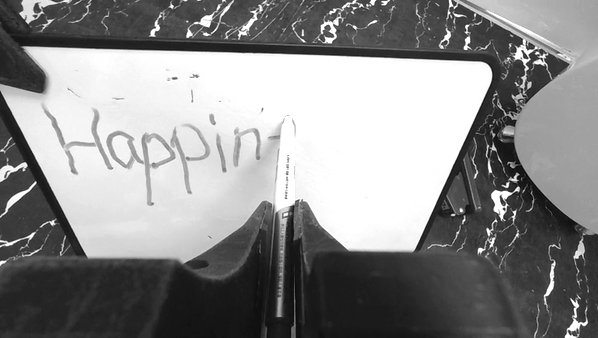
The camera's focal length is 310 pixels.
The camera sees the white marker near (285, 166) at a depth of 15.6 centimeters.
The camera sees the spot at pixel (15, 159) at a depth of 29.6 centimeters.
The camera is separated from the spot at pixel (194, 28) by 37.6 centimeters.
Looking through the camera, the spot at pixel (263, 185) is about 22.2 centimeters away.
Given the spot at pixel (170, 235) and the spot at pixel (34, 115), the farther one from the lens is the spot at pixel (170, 235).
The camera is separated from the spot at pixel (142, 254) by 24.8 centimeters.
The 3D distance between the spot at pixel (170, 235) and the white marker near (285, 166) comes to 13.6 centimeters.
